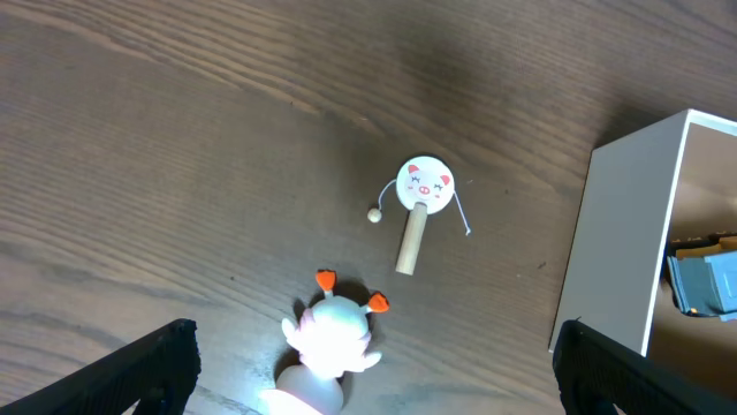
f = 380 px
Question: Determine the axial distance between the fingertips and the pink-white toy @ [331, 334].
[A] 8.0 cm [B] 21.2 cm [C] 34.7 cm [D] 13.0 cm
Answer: D

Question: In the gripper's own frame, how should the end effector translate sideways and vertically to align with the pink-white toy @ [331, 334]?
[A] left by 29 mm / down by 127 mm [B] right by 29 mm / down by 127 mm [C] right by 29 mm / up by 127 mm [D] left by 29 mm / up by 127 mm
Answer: A

